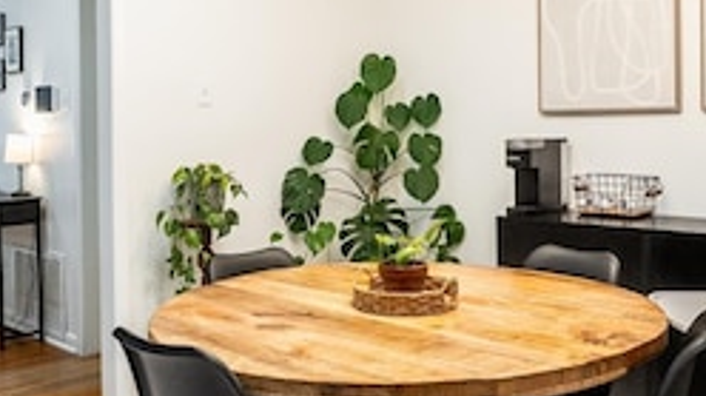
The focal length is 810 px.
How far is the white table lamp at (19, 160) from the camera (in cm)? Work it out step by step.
Edges: (19, 131), (19, 192)
Physical span: about 36.1 cm
Apparent span = 192 - 131 = 61 px
Depth = focal length * physical span / apparent span = 810 * 36.1 / 61 = 479.4 cm
